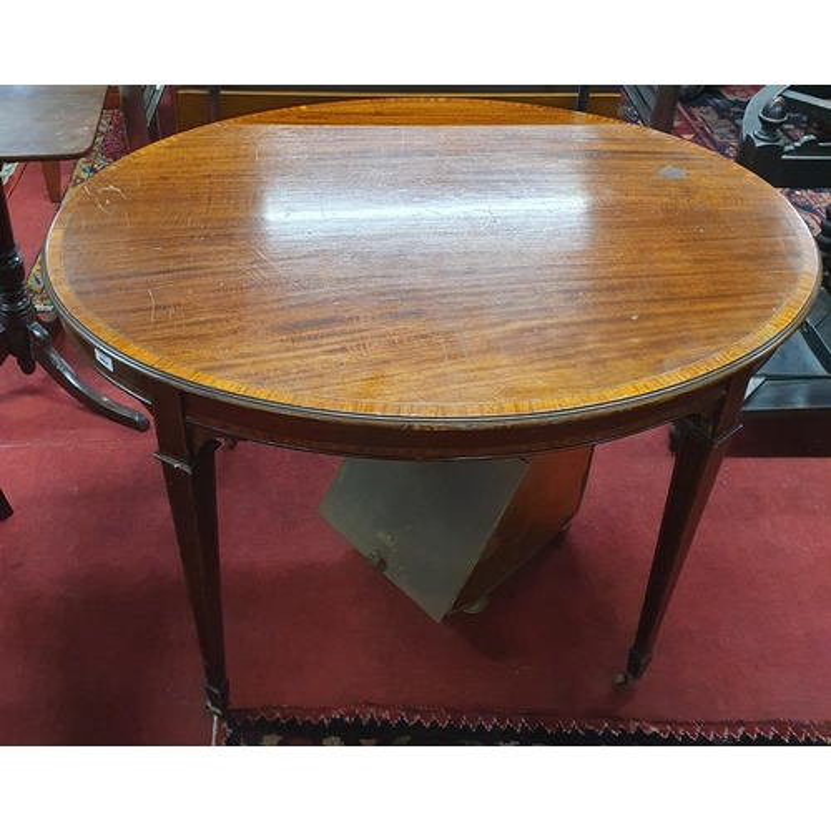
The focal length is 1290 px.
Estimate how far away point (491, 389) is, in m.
1.37
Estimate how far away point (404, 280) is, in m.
1.51
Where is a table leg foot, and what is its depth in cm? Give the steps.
Location: (78, 384)
Edge pixels: (29, 328), (143, 431)
Size in the image = √((143 − 29)² + (431 − 328)²) = 154 px
Actual size ≈ 27.0 cm
Distance = focal length × actual size ÷ size in the image = 1290 × 27.0 ÷ 154 = 226.2 cm
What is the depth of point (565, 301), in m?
1.49
